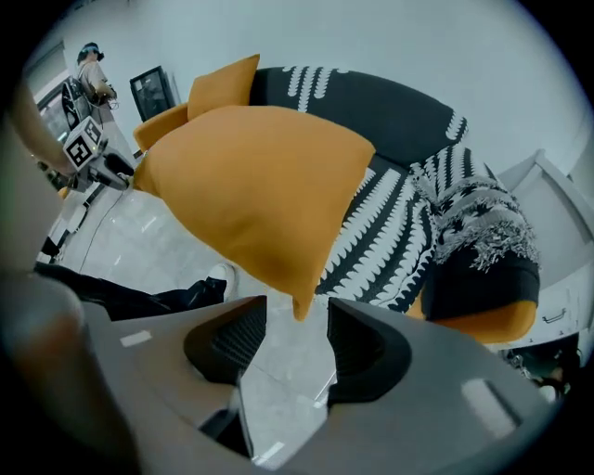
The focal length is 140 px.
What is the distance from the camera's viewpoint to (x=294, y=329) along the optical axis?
48.5 centimetres

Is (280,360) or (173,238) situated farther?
(173,238)

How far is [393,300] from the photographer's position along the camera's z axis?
0.212 meters

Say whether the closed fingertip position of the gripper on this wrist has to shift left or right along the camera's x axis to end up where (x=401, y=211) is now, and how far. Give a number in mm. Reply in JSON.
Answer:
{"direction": "right", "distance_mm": 259}

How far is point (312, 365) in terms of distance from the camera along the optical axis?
0.418 meters

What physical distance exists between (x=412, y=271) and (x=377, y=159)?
0.440 metres

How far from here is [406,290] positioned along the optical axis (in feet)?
0.708

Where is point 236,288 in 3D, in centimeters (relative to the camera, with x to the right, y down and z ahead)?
(-26.1, 23.0, 55.6)

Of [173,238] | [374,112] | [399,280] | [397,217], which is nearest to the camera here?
[399,280]

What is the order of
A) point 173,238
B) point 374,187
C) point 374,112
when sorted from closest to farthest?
point 374,187, point 374,112, point 173,238

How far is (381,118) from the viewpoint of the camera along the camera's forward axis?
38.8 centimetres

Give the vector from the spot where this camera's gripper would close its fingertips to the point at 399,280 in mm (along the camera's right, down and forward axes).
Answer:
(199, 32, 117)

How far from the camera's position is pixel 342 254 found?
25.7 cm

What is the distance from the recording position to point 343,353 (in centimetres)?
7.2

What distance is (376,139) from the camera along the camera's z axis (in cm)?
45.0

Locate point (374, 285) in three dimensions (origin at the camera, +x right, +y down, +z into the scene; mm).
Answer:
(138, 89, 225)

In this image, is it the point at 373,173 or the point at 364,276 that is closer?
the point at 364,276

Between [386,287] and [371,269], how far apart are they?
0.042 meters

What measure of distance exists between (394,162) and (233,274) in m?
0.824

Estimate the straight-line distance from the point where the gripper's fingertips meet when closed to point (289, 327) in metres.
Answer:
0.489

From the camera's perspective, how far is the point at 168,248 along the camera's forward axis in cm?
64.3

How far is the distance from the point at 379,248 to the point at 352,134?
256 millimetres

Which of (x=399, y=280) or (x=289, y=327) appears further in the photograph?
(x=289, y=327)

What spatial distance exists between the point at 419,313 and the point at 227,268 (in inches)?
25.55

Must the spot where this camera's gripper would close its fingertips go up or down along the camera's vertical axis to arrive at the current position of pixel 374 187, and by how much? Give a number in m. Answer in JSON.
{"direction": "up", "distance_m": 0.181}

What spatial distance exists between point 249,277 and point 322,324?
0.360 meters

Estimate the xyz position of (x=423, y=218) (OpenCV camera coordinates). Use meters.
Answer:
(0.312, -0.042, 0.277)
